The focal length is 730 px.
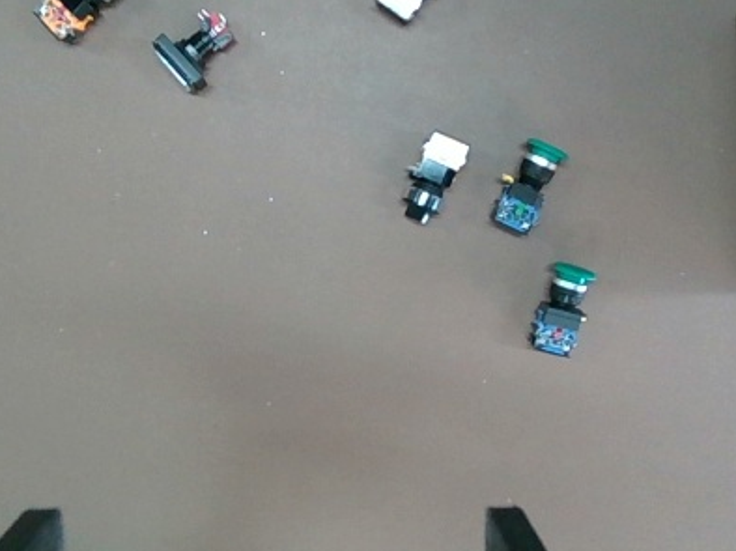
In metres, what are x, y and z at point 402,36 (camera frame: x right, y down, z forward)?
(0.030, -0.210, 0.635)

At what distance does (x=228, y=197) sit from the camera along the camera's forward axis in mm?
652

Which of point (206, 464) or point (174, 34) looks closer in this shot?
point (174, 34)

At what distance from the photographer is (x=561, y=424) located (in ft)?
2.257

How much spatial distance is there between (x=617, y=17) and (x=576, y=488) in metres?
0.430

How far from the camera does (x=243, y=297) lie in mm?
665

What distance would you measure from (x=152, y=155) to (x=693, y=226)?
1.614 feet

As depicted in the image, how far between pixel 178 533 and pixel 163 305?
0.743ft

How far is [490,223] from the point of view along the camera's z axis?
66.0 centimetres

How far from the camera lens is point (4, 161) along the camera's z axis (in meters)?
0.643

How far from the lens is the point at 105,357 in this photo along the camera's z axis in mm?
671

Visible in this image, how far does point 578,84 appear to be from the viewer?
0.644 m

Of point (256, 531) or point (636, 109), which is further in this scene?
point (256, 531)

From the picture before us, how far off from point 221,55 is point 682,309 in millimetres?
475

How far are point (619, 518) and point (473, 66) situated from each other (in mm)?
444

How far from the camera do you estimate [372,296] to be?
2.188 ft

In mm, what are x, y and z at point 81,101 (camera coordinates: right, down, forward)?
(-260, -158, 637)

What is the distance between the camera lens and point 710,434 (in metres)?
0.692

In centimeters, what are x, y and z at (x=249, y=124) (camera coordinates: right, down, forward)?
(-10.7, -13.6, 64.3)

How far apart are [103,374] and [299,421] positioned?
19.2cm

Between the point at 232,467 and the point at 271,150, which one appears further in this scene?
the point at 232,467
